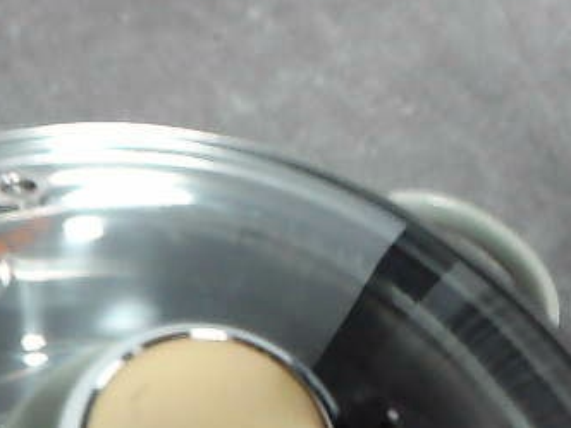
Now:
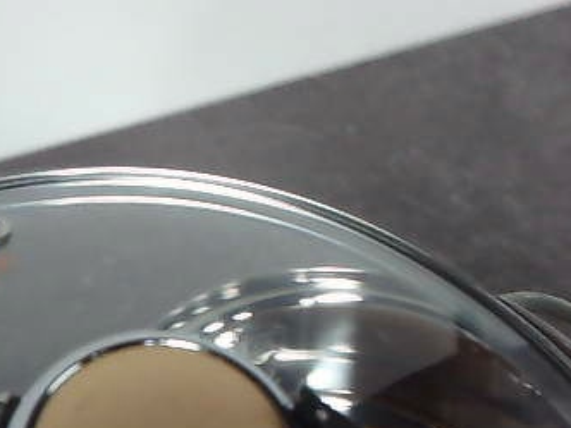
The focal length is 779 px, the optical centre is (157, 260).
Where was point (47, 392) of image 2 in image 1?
moved
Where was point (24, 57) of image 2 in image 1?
out of view
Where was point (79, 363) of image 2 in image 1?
moved
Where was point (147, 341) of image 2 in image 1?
moved
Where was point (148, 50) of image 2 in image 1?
out of view
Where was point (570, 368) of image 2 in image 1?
moved
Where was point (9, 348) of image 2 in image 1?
out of view
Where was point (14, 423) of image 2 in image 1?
on the gripper
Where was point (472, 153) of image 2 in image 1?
out of view
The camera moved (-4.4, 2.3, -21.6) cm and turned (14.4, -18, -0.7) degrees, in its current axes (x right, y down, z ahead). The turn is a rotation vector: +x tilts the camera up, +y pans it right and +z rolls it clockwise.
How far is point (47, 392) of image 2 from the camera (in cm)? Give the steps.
Same point in image 1: it moved, so can't triangulate
Depth ≈ 11.1 cm
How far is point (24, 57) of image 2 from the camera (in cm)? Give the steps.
Same point in image 1: out of view, so can't triangulate
Depth ≈ 76.0 cm
